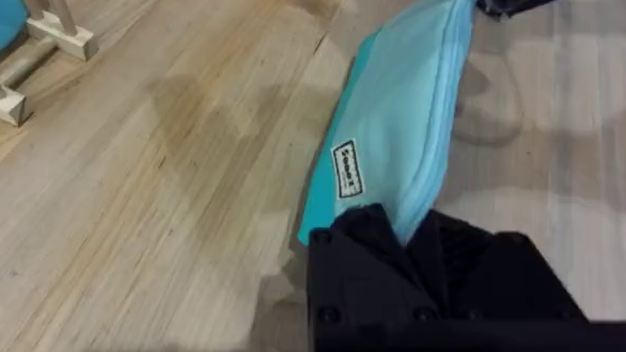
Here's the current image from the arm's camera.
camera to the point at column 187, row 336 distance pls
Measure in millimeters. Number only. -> 211
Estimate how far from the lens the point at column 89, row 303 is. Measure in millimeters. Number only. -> 206
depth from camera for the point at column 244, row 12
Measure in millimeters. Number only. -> 342
